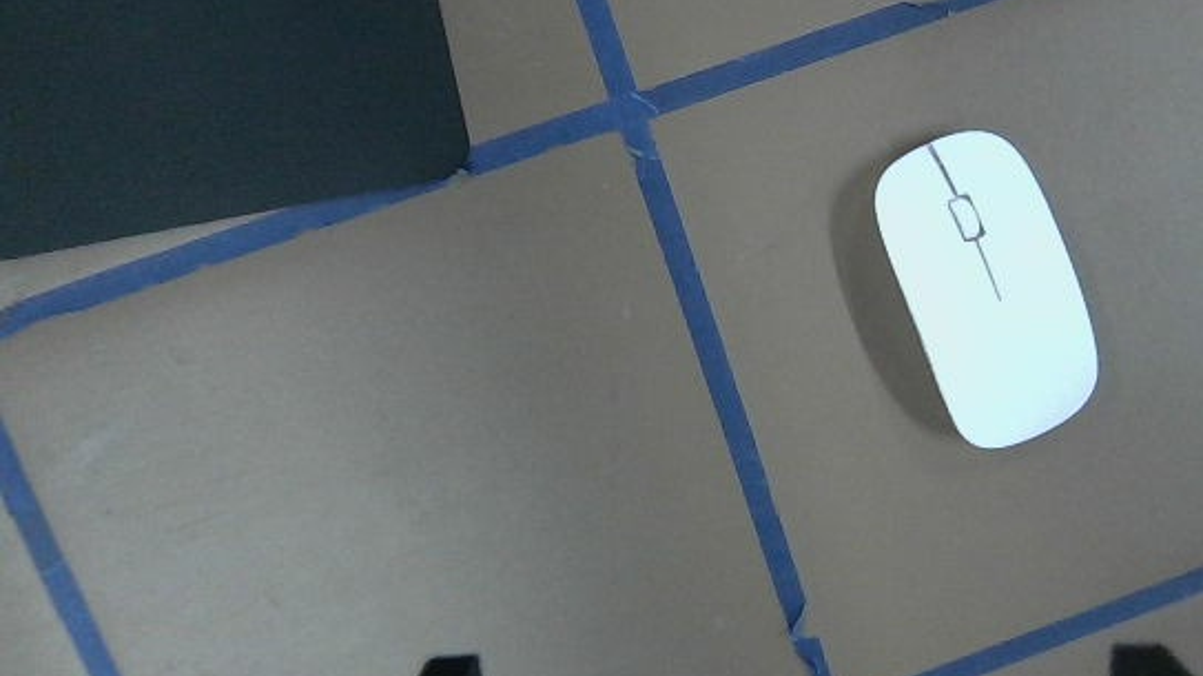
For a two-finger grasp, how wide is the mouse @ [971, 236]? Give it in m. about 0.057 meters
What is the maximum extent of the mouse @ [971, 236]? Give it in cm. about 11.1 centimeters
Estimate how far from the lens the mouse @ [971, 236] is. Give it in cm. about 34.5 centimeters
